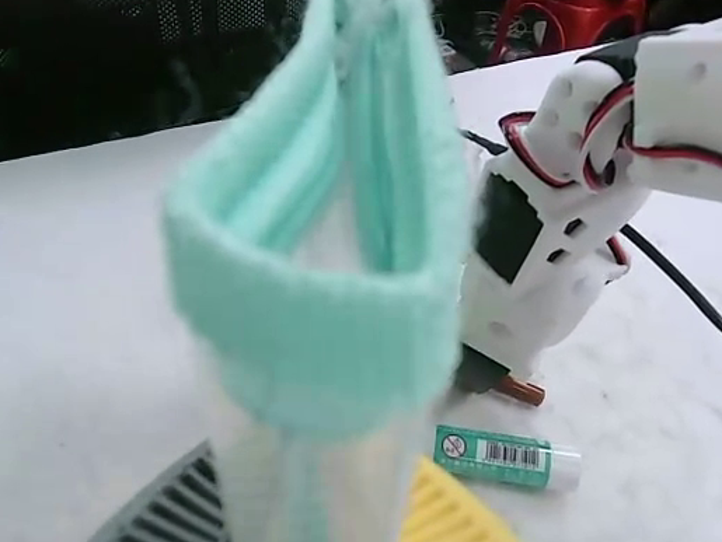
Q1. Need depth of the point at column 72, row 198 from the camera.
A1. It's roughly 39 cm from the lens.

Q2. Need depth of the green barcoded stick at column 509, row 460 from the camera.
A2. It's roughly 26 cm from the lens.

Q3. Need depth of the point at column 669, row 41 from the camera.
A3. It's roughly 17 cm from the lens.

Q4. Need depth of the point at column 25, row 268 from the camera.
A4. It's roughly 35 cm from the lens.

